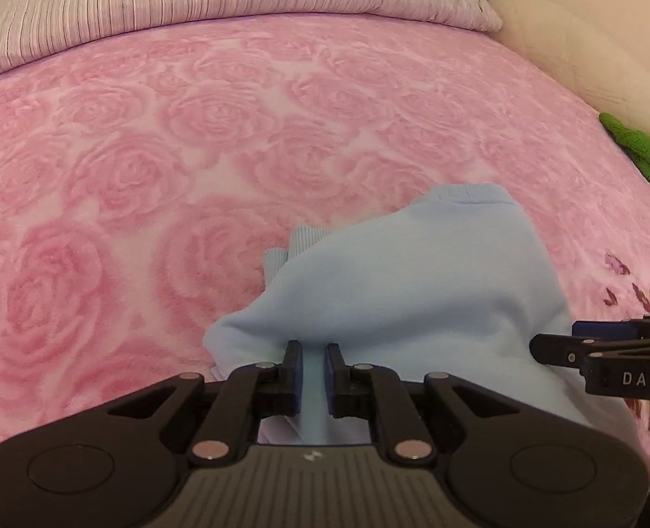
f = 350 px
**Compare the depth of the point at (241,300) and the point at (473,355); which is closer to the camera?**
point at (473,355)

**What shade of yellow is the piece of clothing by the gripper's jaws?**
It's light blue, not yellow.

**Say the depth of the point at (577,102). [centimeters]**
74

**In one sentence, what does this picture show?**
A black gripper is positioned at a light blue piece of clothing lying on a pink, rose-patterned cover.

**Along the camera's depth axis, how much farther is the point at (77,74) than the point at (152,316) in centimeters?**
17

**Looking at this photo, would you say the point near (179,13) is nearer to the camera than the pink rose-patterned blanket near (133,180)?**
no

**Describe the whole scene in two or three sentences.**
A light blue garment with ribbed edges lies bunched up on a pink cover patterned with roses. A striped, padded item runs along the top of the view, and part of something green shows at the right edge. The dark jaws of a gripper reach in from the bottom.

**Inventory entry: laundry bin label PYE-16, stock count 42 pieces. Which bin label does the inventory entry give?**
The bin label is PYE-16.

